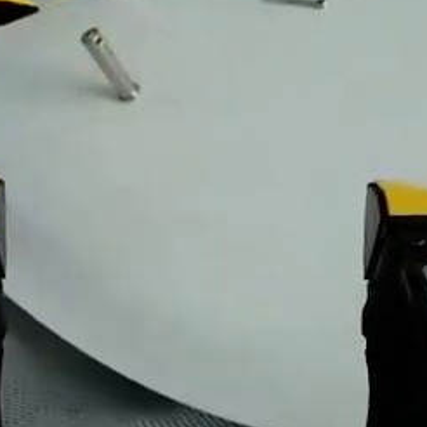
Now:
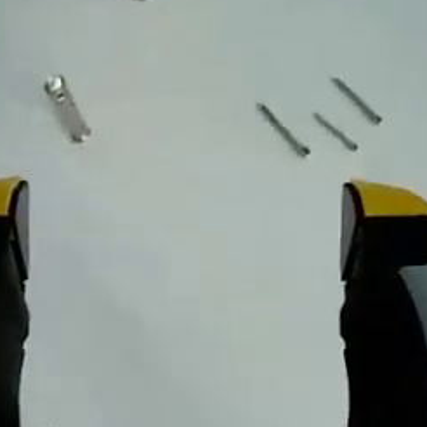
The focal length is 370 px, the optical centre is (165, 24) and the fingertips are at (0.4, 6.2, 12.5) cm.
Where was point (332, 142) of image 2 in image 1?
out of view
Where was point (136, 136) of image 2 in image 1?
[178, 67]
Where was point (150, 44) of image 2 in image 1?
[151, 10]
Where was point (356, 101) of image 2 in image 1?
out of view
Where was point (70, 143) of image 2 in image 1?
[122, 103]
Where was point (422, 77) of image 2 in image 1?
out of view
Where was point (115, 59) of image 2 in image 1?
[129, 33]
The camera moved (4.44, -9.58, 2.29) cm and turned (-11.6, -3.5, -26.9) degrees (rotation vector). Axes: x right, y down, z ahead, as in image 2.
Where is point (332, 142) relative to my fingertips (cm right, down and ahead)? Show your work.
Match in image 1: out of view, so can't triangulate
Depth by eye ≈ 23.6 cm
Right of the camera ≈ 11.9 cm
Down from the camera ≈ 8.5 cm
From the fingertips = (right, down, depth) - fingertips = (11.9, 8.5, 23.6) - (0.4, 6.2, 12.5) = (11.5, 2.3, 11.1) cm
Is that point where the fingertips would close? no
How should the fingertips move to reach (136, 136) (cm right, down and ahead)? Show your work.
Match in image 1: (178, 67)
Lens distortion: small
Without the rotation = (178, 67) rotated by (11.6, 3.5, 26.9) degrees = (196, 1)
Shift in y = 1 - 136 = -135 px
Pixels from centre = 1 - 24 = -23 px
Depth = (focal length × move down - pixels from centre × move ahead) / shift = (370 × (-9.58) - (-23) × 2.29) / (-135) = (-3544.6 - (-52.67)) / (-135) = -3491.93 / (-135) = 25.9 cm
Right of the camera ≈ -2.1 cm
Down from the camera ≈ 8.1 cm
From the fingertips = (right, down, depth) - fingertips = (-2.1, 8.1, 25.9) - (0.4, 6.2, 12.5) = (-2.5, 1.9, 13.4) cm
Is that point where the fingertips would close? no
